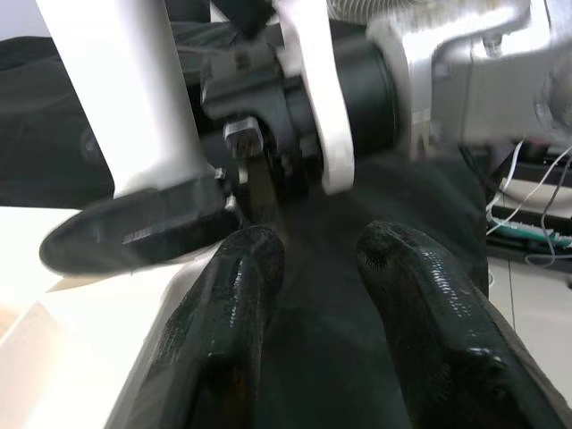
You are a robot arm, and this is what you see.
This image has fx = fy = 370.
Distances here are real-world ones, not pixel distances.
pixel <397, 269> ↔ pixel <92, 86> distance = 11.2 cm
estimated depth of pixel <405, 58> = 11.2 cm
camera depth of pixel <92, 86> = 11.9 cm
